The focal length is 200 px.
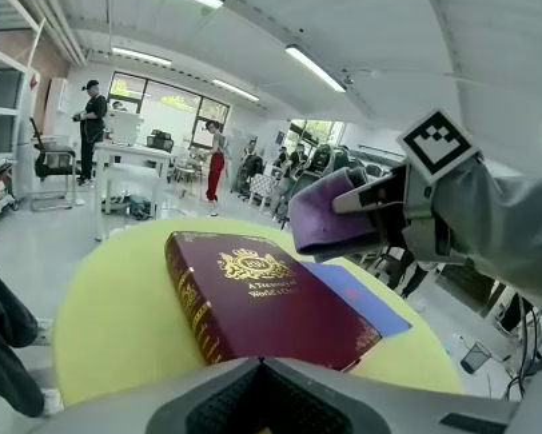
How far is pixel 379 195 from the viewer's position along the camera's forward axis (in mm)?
241

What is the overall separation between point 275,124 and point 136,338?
6892 millimetres

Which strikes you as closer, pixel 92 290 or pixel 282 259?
pixel 92 290

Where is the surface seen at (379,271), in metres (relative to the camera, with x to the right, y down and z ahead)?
(1.961, 0.913, 3.298)

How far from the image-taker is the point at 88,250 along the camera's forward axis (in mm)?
1285

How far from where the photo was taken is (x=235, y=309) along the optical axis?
0.155m

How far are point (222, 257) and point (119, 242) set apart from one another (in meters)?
0.169

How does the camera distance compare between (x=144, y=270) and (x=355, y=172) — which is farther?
(x=355, y=172)

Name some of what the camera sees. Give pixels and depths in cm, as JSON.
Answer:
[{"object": "book", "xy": [259, 297], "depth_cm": 18.4}, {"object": "cloth", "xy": [329, 211], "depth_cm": 31.0}]

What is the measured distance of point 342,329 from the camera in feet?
0.590

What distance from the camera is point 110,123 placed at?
128.6cm

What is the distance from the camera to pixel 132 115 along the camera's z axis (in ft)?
4.649

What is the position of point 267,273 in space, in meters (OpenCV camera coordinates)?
(-0.004, 0.066, 0.233)

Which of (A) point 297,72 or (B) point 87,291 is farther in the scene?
(A) point 297,72

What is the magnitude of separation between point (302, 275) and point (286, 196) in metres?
4.117

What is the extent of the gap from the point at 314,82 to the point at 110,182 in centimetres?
400.3

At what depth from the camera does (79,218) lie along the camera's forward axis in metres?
1.679

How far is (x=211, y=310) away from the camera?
0.469ft
